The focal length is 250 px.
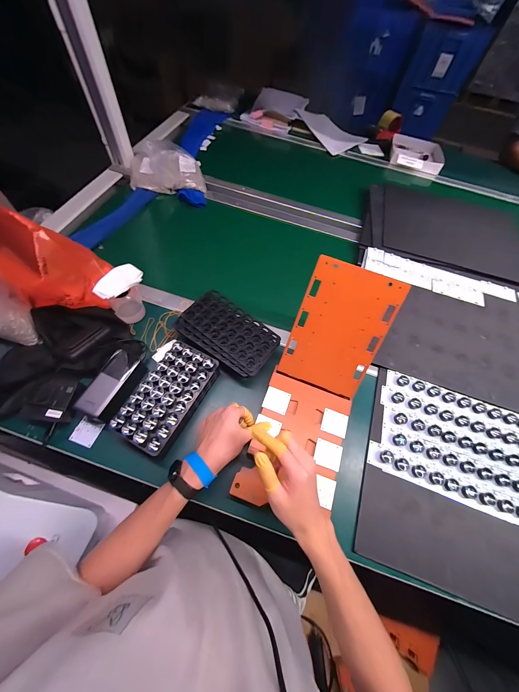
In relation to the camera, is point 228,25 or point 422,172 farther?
point 228,25

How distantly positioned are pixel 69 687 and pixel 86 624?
0.222ft

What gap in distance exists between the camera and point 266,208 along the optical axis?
0.791 m

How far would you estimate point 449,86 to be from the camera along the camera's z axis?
1.419m

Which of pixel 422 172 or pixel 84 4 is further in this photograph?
pixel 422 172

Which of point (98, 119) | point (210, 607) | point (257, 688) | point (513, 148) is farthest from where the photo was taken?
point (513, 148)

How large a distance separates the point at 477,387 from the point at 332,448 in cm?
40.0

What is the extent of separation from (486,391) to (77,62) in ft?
4.174

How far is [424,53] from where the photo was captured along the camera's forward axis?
1429 mm

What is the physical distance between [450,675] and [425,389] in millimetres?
1104

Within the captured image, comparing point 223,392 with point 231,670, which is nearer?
point 231,670

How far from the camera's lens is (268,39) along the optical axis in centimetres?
142.2

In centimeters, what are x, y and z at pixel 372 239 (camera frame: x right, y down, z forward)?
(33.6, -31.6, 74.0)

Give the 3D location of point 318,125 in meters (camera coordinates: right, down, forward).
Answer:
(0.238, -0.892, 1.002)

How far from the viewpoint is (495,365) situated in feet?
1.927

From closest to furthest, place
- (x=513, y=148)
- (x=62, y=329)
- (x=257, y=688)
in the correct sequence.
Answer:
(x=257, y=688) → (x=62, y=329) → (x=513, y=148)

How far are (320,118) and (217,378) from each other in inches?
45.85

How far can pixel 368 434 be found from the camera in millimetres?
505

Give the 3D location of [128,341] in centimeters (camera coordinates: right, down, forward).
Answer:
(-28.6, -0.9, 54.2)

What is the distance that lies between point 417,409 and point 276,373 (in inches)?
12.38

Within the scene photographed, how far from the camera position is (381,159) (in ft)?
3.316

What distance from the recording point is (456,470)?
0.482 meters

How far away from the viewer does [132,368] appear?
0.477 meters
